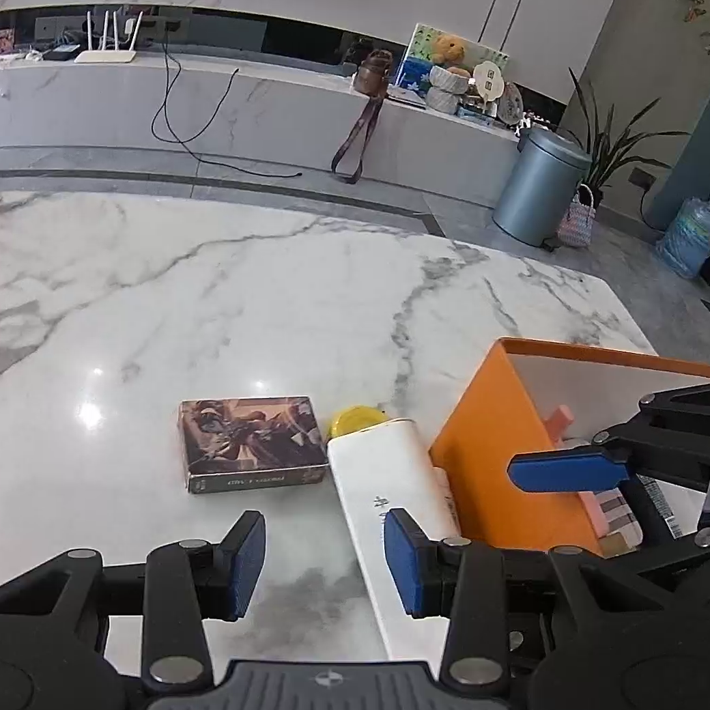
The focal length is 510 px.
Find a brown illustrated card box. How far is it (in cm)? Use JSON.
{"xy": [251, 443], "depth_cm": 31.2}
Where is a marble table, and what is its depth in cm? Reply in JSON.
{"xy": [121, 327], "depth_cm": 38.3}
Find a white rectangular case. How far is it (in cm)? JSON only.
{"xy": [388, 484], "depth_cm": 28.3}
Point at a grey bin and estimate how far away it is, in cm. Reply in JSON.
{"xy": [538, 183], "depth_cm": 156.4}
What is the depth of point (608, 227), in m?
2.223
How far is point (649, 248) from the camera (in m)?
2.251
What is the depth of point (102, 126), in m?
1.402
